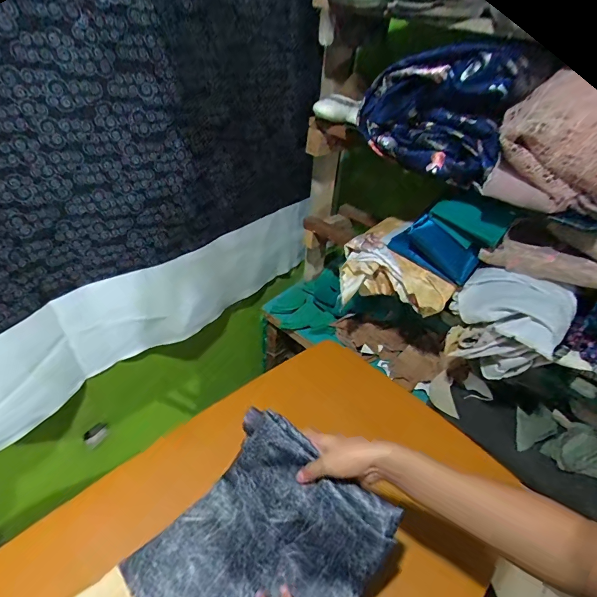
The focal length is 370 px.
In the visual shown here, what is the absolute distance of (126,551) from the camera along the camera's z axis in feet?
2.135

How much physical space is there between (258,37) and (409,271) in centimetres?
56.9

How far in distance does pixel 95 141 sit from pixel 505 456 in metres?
0.984

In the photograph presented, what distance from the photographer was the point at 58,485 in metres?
0.924

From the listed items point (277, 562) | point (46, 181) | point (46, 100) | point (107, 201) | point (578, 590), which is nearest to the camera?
point (578, 590)

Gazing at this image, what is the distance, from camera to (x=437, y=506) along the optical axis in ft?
1.279

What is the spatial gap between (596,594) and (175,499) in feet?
2.118

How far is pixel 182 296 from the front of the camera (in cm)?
92.3

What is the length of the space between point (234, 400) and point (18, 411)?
1.341 feet

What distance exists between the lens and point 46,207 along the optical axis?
1.936 ft

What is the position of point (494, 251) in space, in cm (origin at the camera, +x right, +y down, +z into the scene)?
(36.6, -8.8, 68.6)

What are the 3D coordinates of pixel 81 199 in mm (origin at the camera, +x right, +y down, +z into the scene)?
(-365, -167, 621)

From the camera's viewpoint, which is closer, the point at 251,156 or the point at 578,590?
the point at 578,590

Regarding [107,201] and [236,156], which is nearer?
[107,201]

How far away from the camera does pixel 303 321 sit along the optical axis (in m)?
1.030

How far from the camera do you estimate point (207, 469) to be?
745 millimetres

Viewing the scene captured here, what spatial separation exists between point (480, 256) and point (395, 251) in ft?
0.521

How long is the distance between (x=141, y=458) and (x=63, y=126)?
590mm

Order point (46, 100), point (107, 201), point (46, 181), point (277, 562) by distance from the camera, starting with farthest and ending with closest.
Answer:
point (107, 201), point (46, 181), point (46, 100), point (277, 562)

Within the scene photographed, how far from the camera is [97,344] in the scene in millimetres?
793

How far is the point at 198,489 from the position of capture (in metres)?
0.730

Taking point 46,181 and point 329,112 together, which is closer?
point 46,181

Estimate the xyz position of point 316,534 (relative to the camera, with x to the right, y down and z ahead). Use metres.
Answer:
(0.022, 0.278, 0.434)
